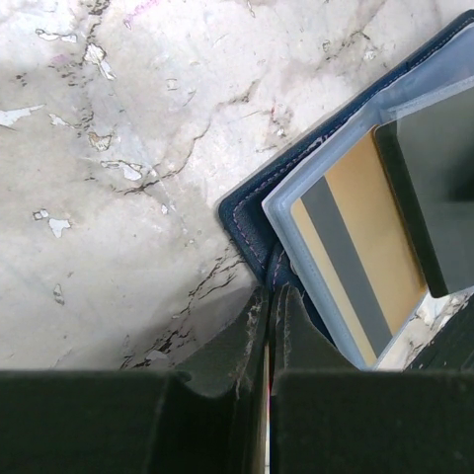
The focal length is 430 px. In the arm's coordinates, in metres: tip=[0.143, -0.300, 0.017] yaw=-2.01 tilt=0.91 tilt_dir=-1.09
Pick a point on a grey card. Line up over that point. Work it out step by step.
Grey card: pixel (461, 168)
Spot straight below the gripper: (266, 292)
Gap right in the picture ~ 0.065 m
Gap up in the picture ~ 0.044 m
Picture right, in the arm's axes = (cos(yaw), sin(yaw)) = (cos(-2.01), sin(-2.01)) = (-0.425, -0.905)
Picture up, in the arm's axes = (-sin(yaw), cos(yaw)) = (0.905, -0.425)
Move = gap right * picture right + gap up * picture up = 0.065 * (-0.425, -0.905) + 0.044 * (0.905, -0.425) = (0.012, -0.078) m
New position = tip + move = (0.143, -0.300) + (0.012, -0.078) = (0.155, -0.378) m
Length of the move = sqrt(0.012**2 + (-0.078)**2) = 0.079 m
Lined up before the move (within 0.02 m)? 0.079 >= 0.02, so no
